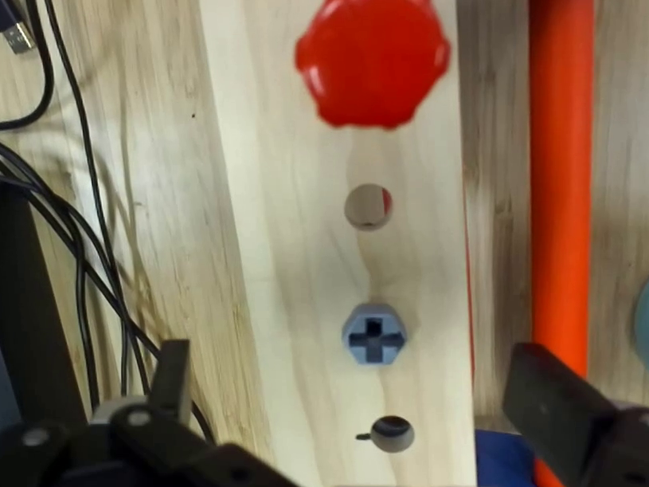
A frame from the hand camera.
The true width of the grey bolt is 19mm.
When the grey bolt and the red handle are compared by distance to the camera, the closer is the red handle.
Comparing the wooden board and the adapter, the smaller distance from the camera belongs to the wooden board.
